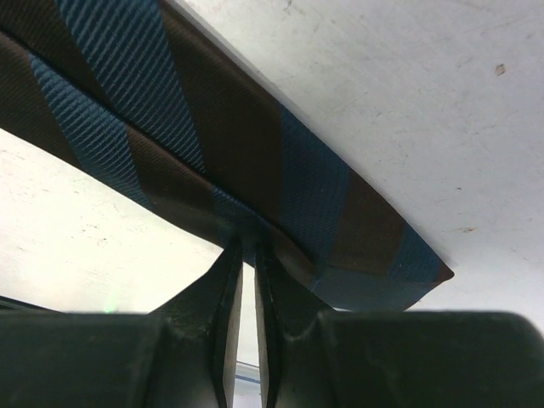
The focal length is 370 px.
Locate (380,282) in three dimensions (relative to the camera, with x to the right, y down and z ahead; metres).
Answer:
(0.044, 0.032, 0.153)

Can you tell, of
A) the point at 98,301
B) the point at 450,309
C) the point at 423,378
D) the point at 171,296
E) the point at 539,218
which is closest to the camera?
the point at 423,378

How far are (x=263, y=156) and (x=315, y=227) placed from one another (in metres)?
0.038

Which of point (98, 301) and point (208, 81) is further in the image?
point (98, 301)

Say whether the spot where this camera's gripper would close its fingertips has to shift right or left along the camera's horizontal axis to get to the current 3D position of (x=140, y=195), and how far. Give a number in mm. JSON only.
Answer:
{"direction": "left", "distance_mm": 33}

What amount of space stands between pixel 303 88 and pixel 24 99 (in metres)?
0.069

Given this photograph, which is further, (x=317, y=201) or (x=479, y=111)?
(x=317, y=201)

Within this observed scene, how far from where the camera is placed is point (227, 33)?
7.2 centimetres

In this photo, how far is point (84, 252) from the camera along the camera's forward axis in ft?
0.572

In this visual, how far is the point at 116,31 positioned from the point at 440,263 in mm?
131

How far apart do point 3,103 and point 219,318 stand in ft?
0.253

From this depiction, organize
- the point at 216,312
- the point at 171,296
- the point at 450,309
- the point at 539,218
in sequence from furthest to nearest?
the point at 171,296 → the point at 450,309 → the point at 539,218 → the point at 216,312

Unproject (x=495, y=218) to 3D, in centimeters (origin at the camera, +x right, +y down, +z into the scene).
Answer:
(6.8, 0.4, 11.6)

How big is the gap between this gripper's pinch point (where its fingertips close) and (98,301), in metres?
0.152

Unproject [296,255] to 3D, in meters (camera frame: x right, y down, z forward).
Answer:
(0.009, 0.020, 0.142)

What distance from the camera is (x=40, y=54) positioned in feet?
0.257

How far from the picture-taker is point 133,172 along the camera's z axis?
10.9cm

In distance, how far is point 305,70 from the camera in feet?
0.255

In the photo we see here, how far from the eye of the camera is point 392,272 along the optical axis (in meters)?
0.146

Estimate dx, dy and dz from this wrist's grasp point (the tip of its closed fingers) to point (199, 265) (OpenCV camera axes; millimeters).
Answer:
(-24, 11, 24)

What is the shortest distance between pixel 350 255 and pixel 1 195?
0.135m

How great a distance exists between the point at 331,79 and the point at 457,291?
0.129 metres

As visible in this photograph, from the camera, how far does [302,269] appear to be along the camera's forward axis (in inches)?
5.90

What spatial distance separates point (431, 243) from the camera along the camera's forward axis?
0.133m

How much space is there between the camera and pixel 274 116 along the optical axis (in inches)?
3.45

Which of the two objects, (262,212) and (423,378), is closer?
(423,378)

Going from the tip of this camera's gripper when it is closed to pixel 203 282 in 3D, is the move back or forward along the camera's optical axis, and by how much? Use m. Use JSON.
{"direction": "back", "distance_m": 0.052}
